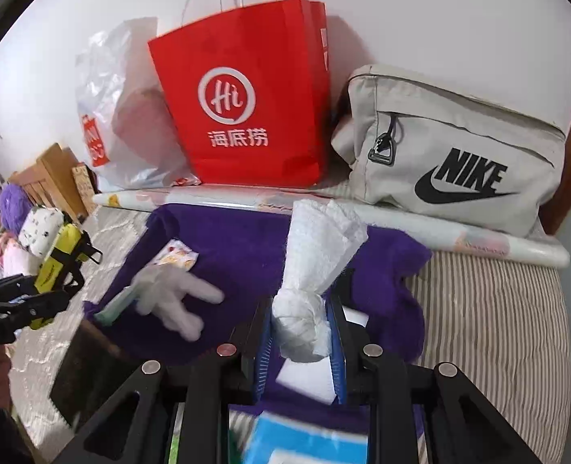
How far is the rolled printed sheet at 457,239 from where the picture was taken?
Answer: It's about 241 mm away.
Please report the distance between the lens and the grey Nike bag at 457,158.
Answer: Looks like 220 mm.
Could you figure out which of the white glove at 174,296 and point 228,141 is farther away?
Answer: Farther: point 228,141
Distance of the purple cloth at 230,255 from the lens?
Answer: I'd say 302 mm.
